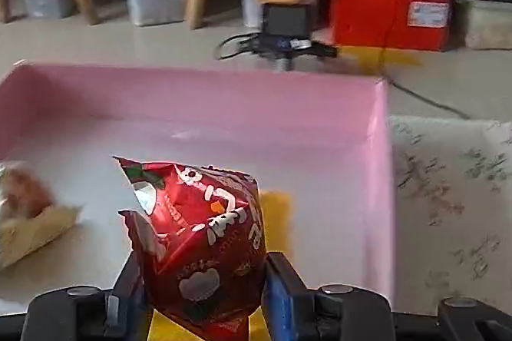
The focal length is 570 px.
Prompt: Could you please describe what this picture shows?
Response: A gripper holds a shiny, crinkled package over a shallow tray, with another wrapped item to the left and various containers and a cable in the background.

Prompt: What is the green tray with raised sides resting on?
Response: The tray with raised sides is pink rather than green, and it appears to rest on a pale surface with a floral pattern.

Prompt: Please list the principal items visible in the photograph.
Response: Shiny wrapped packet, shallow tray, gripper jaws, another wrapped item, patterned cloth, cable, containers

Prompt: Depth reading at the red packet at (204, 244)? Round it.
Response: 12 cm

